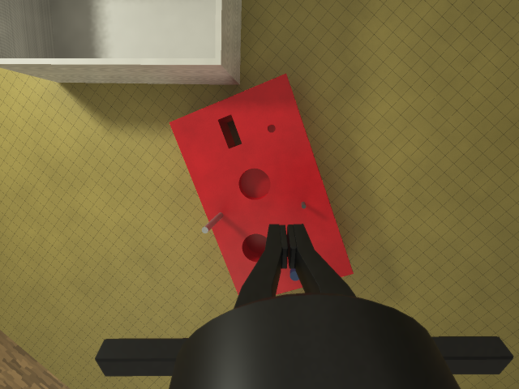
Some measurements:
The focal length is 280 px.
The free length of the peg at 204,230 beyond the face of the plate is 0.051 m.
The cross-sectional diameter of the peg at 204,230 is 0.006 m.
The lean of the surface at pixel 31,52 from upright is 0 deg.
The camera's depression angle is 77 deg.
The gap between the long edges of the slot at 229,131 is 0.014 m.
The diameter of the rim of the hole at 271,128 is 0.008 m.
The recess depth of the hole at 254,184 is 0.011 m.
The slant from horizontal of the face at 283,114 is 0 deg.
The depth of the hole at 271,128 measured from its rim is 0.004 m.
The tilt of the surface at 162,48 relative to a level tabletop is 0 deg.
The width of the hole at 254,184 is 0.032 m.
